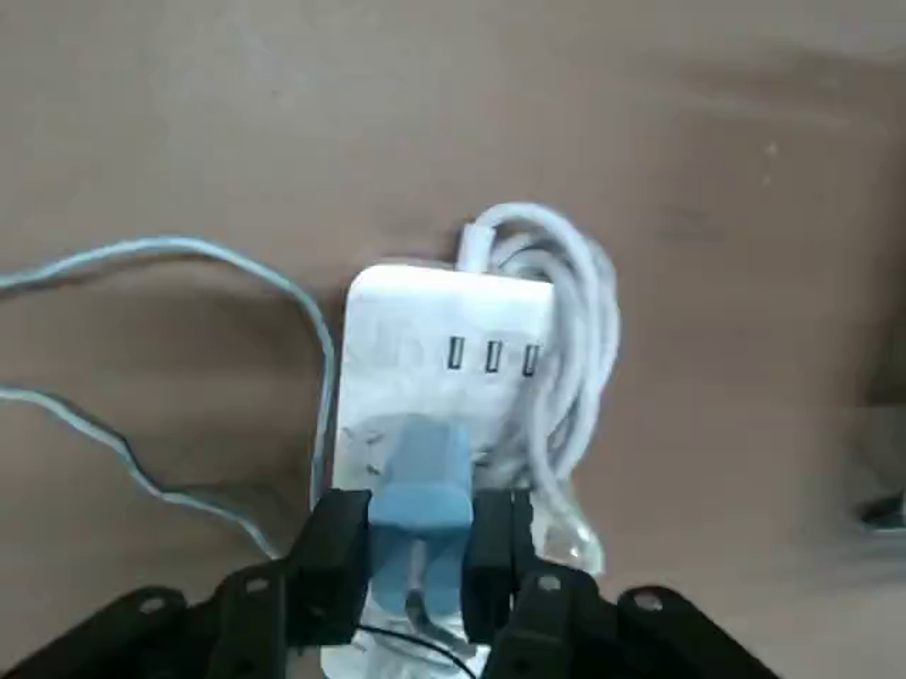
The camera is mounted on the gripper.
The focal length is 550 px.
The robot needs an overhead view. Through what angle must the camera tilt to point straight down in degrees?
22°
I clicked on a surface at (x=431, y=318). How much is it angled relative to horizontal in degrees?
14°
